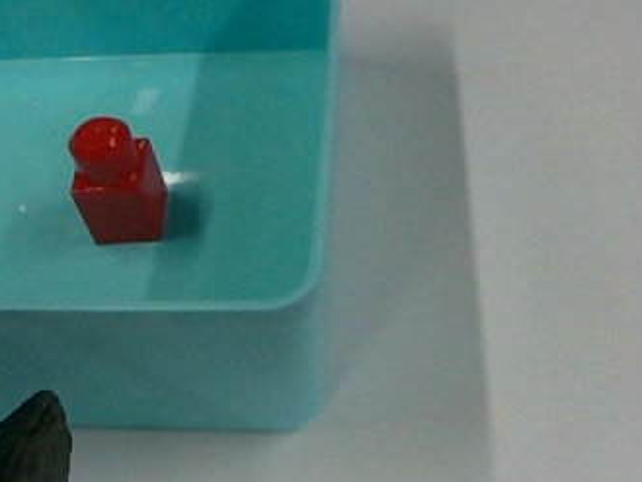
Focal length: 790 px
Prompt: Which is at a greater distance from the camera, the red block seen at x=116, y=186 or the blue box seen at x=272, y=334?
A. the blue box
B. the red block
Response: B. the red block

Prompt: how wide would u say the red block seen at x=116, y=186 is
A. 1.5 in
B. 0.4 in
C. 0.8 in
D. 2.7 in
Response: A. 1.5 in

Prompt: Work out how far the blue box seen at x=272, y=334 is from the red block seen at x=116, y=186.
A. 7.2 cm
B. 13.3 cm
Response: B. 13.3 cm

